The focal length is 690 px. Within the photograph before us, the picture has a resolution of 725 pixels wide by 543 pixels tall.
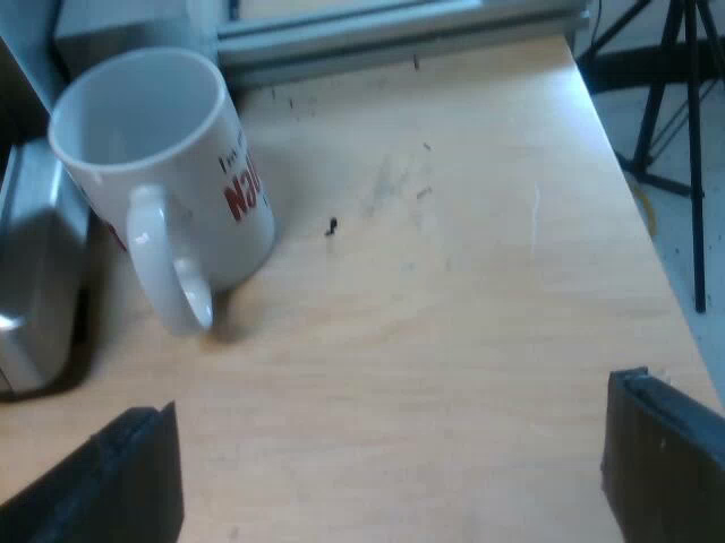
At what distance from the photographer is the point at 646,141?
1331mm

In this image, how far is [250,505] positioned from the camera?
0.979 ft

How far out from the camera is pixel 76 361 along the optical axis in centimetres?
35.5

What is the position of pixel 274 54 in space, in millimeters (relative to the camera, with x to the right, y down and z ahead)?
(-63, -148, 448)

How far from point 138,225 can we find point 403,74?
23.5 centimetres

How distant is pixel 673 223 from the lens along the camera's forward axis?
1.305 metres

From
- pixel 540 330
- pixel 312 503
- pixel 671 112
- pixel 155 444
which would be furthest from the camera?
pixel 671 112

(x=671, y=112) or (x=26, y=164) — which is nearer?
(x=26, y=164)

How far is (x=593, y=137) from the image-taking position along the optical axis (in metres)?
0.403

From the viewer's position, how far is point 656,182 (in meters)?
1.339

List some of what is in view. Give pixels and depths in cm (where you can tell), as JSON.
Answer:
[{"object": "pale floor", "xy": [713, 226]}, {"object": "grey metal rail", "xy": [385, 28], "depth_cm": 44.1}, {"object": "table", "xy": [453, 339], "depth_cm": 33.4}]

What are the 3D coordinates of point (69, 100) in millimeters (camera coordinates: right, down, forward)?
(-142, -86, 327)

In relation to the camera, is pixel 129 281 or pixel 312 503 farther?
pixel 129 281

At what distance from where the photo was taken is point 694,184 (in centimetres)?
114.9

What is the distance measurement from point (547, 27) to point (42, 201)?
325 millimetres

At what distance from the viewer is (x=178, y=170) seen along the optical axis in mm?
300

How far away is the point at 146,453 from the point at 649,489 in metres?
0.068

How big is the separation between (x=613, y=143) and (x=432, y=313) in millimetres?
1229
